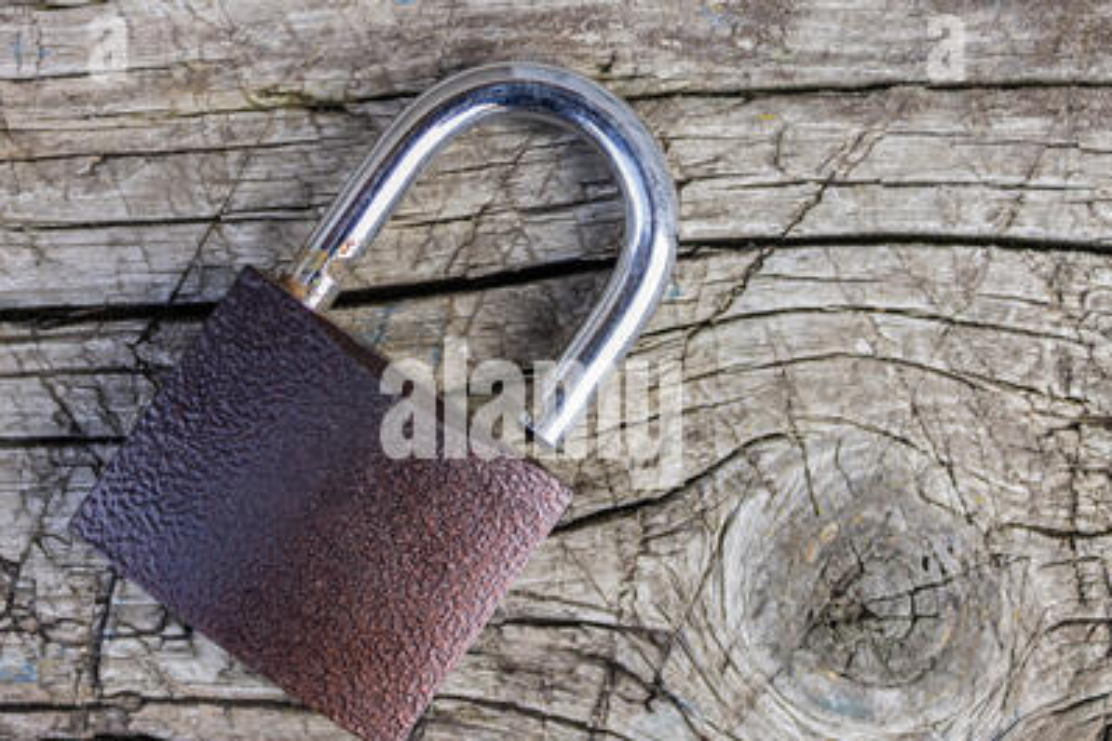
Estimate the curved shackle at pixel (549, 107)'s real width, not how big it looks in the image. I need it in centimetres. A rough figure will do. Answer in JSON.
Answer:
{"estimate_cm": 4}
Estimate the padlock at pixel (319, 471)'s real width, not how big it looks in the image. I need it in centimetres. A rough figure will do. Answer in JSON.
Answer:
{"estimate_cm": 5}
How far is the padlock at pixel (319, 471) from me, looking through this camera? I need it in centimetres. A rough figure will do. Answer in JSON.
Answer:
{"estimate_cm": 22}
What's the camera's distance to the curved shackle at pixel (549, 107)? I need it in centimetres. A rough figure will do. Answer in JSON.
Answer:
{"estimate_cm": 22}
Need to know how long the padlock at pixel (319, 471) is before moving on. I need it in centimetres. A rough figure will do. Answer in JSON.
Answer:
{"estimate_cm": 8}
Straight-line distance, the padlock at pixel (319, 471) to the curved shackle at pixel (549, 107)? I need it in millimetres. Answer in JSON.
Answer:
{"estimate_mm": 54}
